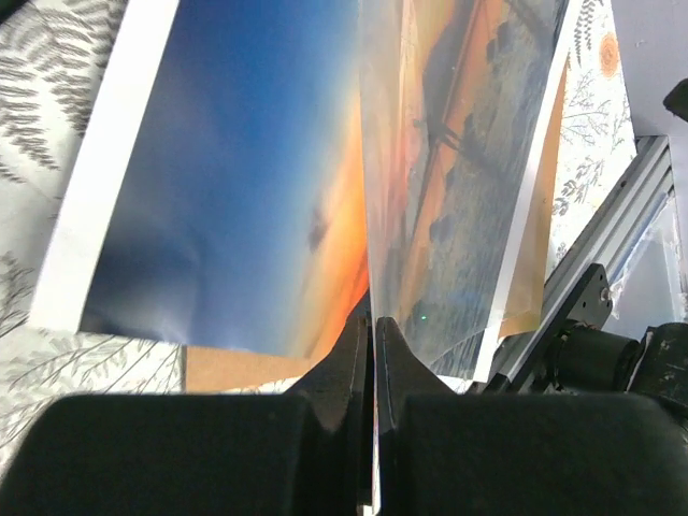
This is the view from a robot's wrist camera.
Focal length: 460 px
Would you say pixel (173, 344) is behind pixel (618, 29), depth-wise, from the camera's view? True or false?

false

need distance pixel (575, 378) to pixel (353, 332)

approximately 348 mm

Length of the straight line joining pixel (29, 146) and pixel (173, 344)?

approximately 98 mm

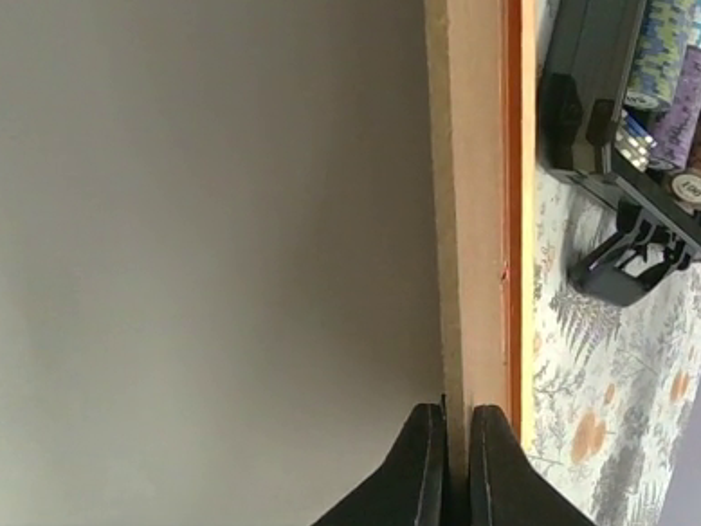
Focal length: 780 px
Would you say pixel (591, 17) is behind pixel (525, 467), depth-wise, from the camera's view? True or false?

true

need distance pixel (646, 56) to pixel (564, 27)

approximately 47 mm

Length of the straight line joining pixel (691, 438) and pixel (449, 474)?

approximately 982 mm

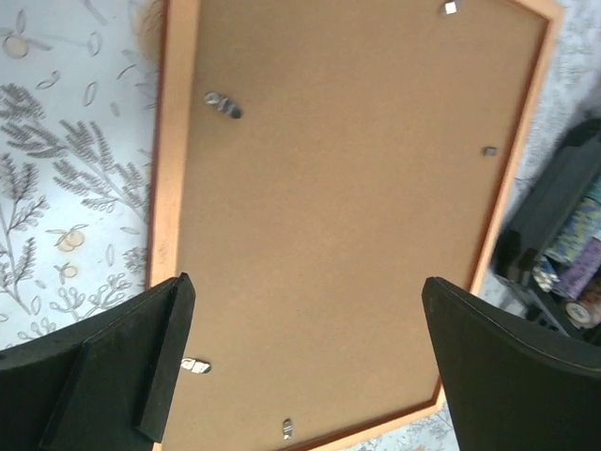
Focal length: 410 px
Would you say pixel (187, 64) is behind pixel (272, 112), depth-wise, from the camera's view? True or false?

false

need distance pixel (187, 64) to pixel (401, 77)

approximately 163 mm

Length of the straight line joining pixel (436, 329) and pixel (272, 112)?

approximately 182 mm

